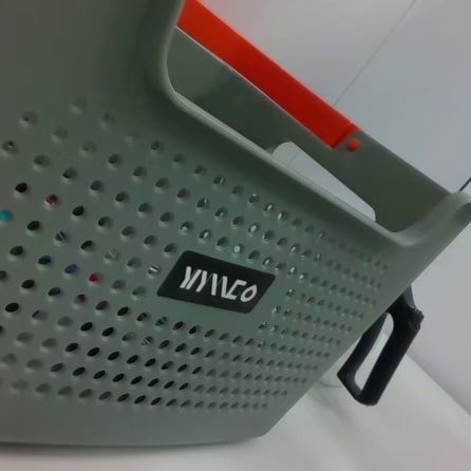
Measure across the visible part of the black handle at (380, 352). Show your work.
Actual span ≈ 9.2 cm
Opposite edges: (352, 395), (413, 303)
Span in pixels = √((413 − 352)² + (395 − 303)²) = 110 px
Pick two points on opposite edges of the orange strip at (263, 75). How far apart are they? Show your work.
Actual span ≈ 2.2 cm
Opposite edges: (256, 85), (274, 62)
Span in pixels = √((274 − 256)² + (85 − 62)²) = 29 px
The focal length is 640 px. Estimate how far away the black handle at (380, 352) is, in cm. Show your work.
Depth = focal length × actual span / span in pixels = 640 × 9.2 / 110 = 53.5 cm
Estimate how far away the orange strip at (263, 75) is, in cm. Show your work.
Depth = focal length × actual span / span in pixels = 640 × 2.2 / 29 = 48.6 cm
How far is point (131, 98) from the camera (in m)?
0.183
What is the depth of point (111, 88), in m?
0.179
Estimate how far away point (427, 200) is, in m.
0.404
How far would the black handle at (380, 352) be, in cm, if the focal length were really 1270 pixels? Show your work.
Depth = focal length × actual span / span in pixels = 1270 × 9.2 / 110 = 106.2 cm
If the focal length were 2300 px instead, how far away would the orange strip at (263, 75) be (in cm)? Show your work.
Depth = focal length × actual span / span in pixels = 2300 × 2.2 / 29 = 174.5 cm
